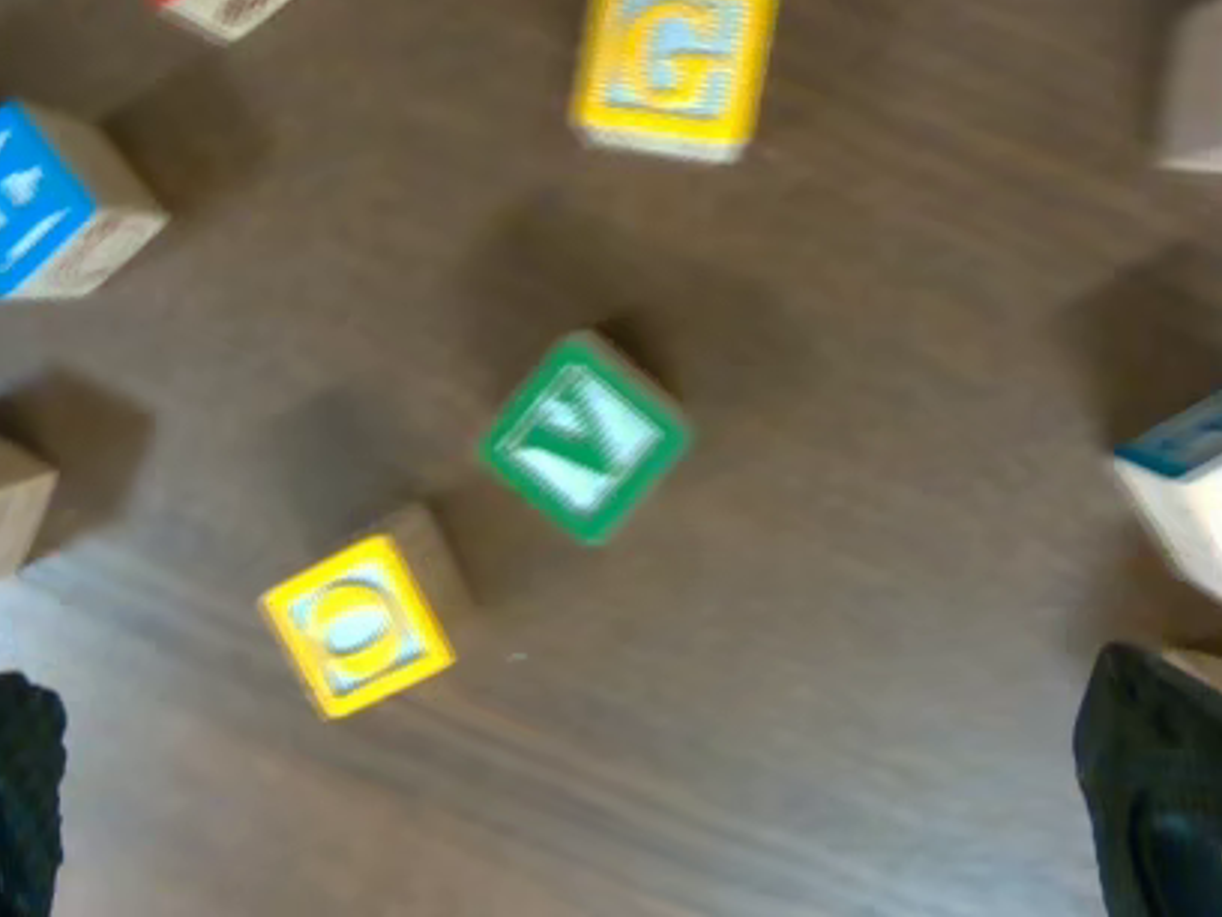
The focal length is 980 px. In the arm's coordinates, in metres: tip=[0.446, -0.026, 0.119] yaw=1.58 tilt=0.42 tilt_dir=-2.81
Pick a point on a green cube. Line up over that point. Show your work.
Green cube: at (588, 439)
Where the gripper would land: (602, 525)
Gap right in the image ≈ -0.003 m
Gap up in the image ≈ 0.017 m
Image right, in the arm's axes = (cos(yaw), sin(yaw)) = (cos(1.58), sin(1.58)) = (-0.009, 1.000)
Image up, in the arm's axes = (-sin(yaw), cos(yaw)) = (-1.000, -0.009)
Move = gap right × image right + gap up × image up = -0.003 × (-0.009, 1.000) + 0.017 × (-1.000, -0.009) = (-0.017, -0.003) m
New position = tip + move = (0.446, -0.026) + (-0.017, -0.003) = (0.429, -0.029) m
Distance to move = √((-0.017)² + (-0.003)²) = 0.017 m
Already lined up (within 0.02 m)? 0.017 < 0.02, so yes
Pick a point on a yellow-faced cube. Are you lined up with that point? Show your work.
Yellow-faced cube: at (675, 46)
Where the gripper would land: (602, 525)
Gap right in the image ≈ 0.013 m
Gap up in the image ≈ 0.092 m
Image right, in the arm's axes = (cos(yaw), sin(yaw)) = (cos(1.58), sin(1.58)) = (-0.009, 1.000)
Image up, in the arm's axes = (-sin(yaw), cos(yaw)) = (-1.000, -0.009)
Move = gap right × image right + gap up × image up = 0.013 × (-0.009, 1.000) + 0.092 × (-1.000, -0.009) = (-0.092, 0.012) m
New position = tip + move = (0.446, -0.026) + (-0.092, 0.012) = (0.354, -0.014) m
Distance to move = √((-0.092)² + 0.012²) = 0.093 m
Lined up (within 0.02 m)? 0.093 ≥ 0.02, so no
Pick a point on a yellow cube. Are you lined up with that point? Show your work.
Yellow cube: at (348, 615)
Where the gripper would land: (602, 525)
Gap right in the image ≈ -0.051 m
Gap up in the image ≈ -0.021 m
Image right, in the arm's axes = (cos(yaw), sin(yaw)) = (cos(1.58), sin(1.58)) = (-0.009, 1.000)
Image up, in the arm's axes = (-sin(yaw), cos(yaw)) = (-1.000, -0.009)
Move = gap right × image right + gap up × image up = -0.051 × (-0.009, 1.000) + (-0.021) × (-1.000, -0.009) = (0.021, -0.051) m
New position = tip + move = (0.446, -0.026) + (0.021, -0.051) = (0.467, -0.077) m
Distance to move = √(0.021² + (-0.051)²) = 0.055 m
Lined up (within 0.02 m)? 0.055 ≥ 0.02, so no
